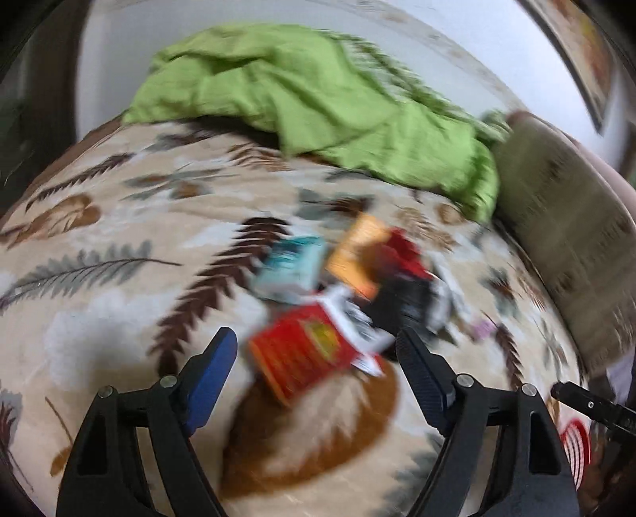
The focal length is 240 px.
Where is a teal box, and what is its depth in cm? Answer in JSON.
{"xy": [292, 267], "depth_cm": 21.4}
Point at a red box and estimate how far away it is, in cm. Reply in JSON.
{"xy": [302, 354], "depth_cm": 15.9}
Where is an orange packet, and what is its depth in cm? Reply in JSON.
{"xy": [358, 255], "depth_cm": 22.7}
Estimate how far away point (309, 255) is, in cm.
22.5
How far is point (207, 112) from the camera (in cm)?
39.5
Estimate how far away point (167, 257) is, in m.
0.211
